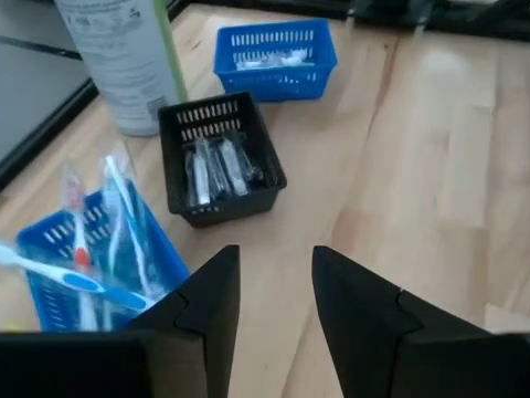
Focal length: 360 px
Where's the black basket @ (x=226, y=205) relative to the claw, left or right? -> I'm going with left.
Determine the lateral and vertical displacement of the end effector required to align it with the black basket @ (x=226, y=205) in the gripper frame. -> Move 29 mm left and 61 mm down.
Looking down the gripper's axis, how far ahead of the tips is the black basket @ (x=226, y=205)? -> Roughly 216 mm.
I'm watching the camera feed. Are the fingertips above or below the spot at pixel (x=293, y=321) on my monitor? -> The fingertips appear above the spot at pixel (x=293, y=321) in the 2D image.
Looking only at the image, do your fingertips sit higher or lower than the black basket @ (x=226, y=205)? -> In the image, the fingertips appear lower than the black basket @ (x=226, y=205).
